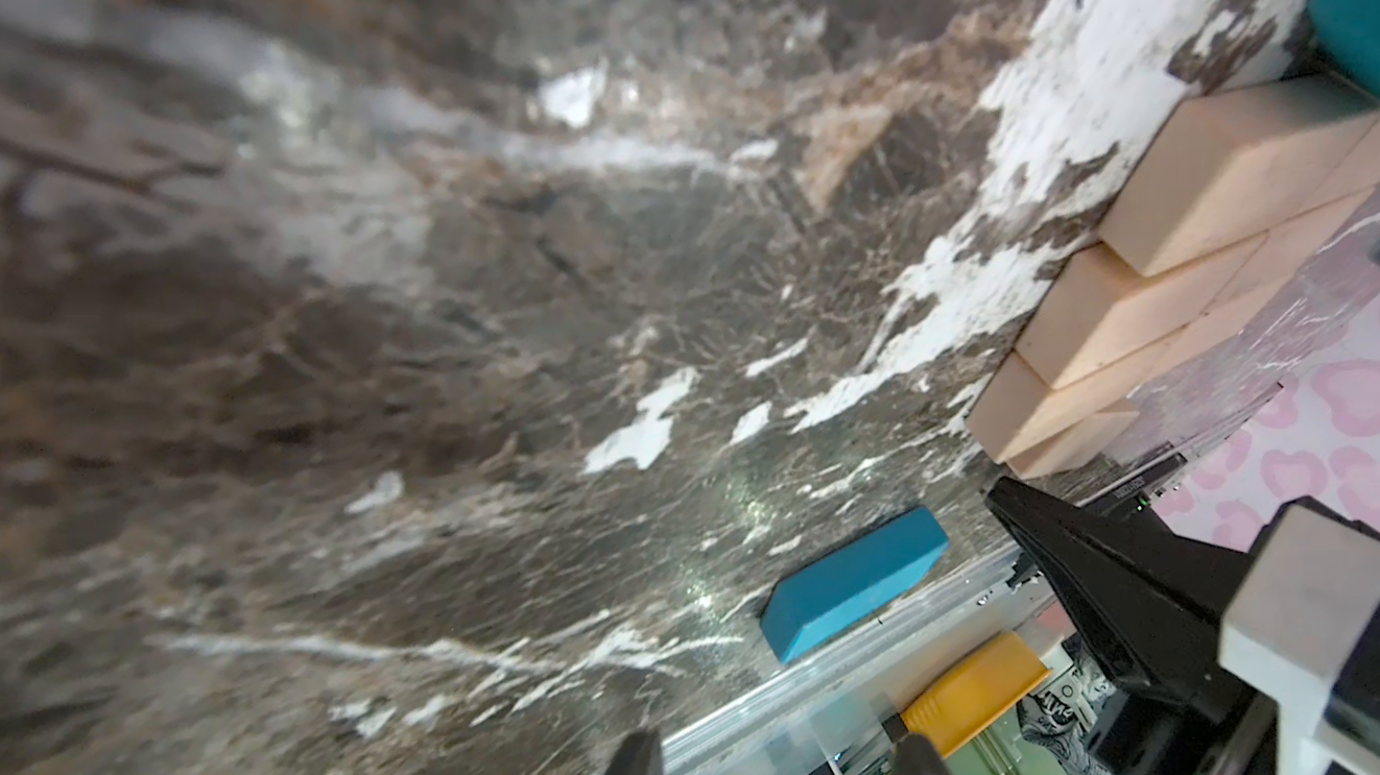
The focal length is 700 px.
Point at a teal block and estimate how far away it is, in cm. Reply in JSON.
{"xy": [847, 584], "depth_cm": 20.9}
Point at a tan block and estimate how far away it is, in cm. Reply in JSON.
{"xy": [1236, 163], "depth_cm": 12.5}
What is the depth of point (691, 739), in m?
0.304
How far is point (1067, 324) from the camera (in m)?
0.159
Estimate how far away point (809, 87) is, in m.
0.076
